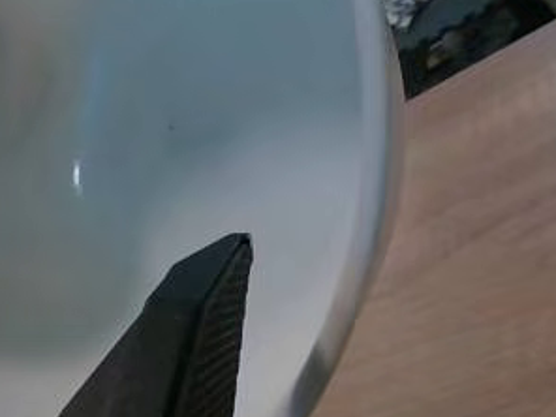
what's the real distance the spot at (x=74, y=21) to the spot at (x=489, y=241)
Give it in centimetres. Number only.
21.1
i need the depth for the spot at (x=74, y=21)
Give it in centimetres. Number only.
20.5
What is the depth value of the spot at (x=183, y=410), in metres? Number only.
0.078
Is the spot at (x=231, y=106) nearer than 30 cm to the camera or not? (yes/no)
yes
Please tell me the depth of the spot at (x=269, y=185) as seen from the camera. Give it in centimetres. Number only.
16.5
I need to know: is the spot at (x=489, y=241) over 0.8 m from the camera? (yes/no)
no
